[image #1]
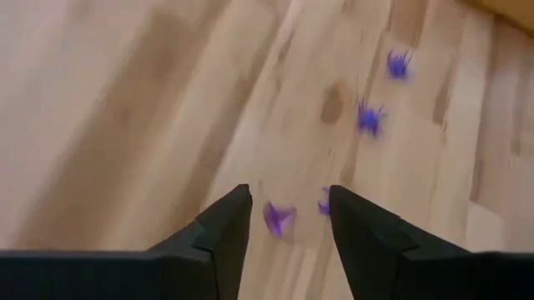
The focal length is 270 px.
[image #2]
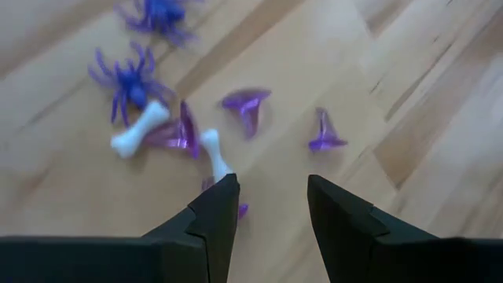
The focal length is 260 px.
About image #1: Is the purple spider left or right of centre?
Right
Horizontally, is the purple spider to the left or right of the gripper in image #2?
Left
